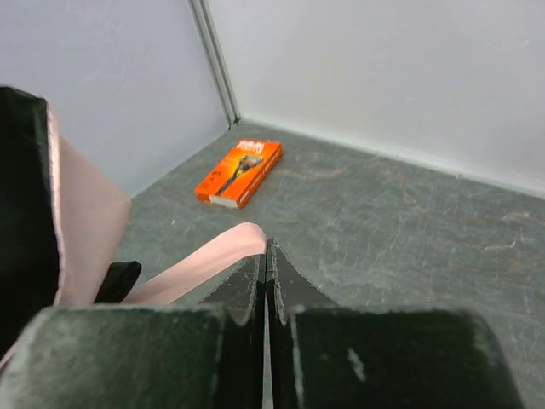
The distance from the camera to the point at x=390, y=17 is 49.4 centimetres.
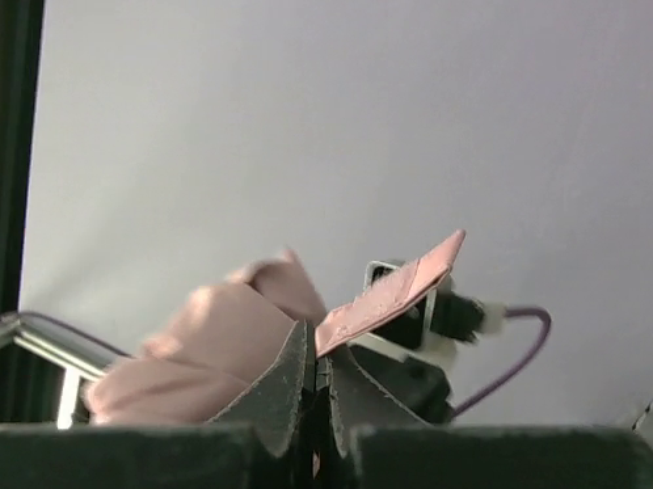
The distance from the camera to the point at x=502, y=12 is 57.7 centimetres.
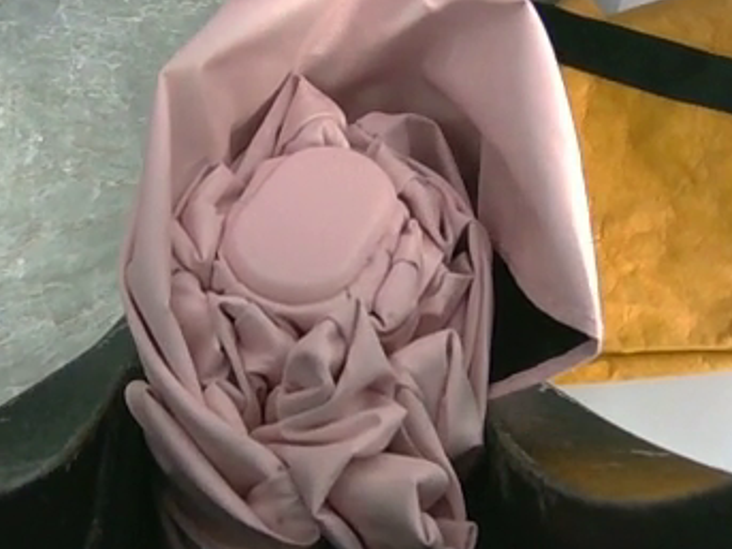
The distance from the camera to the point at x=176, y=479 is 6.9 centimetres.
